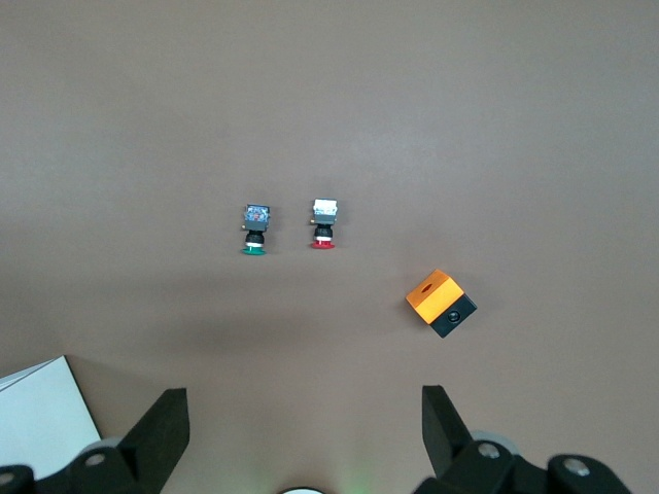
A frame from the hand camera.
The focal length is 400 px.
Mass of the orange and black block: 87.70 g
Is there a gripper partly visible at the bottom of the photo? Yes, there is.
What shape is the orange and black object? It is a rectangular block.
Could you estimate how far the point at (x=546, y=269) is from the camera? About 66.6 centimetres
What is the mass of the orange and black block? 87.70 g
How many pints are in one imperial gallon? 8 pints
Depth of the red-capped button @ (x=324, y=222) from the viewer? About 62.8 centimetres
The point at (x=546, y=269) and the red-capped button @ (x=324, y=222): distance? About 38.1 centimetres
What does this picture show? Two small electronic push-button parts and an orange and black block lie on a plain greyish surface, with dark gripper fingers at the bottom edge and a white object in the lower left corner.
